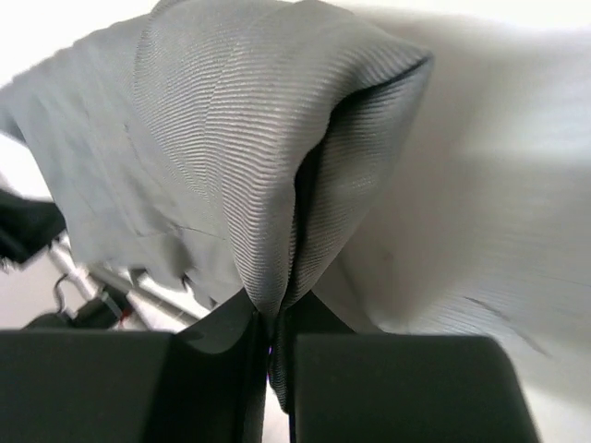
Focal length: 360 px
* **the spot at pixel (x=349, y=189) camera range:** 0.089 m
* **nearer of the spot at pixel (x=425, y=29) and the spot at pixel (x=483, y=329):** The spot at pixel (x=425, y=29)
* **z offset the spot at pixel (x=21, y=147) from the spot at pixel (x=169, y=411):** 0.461 m
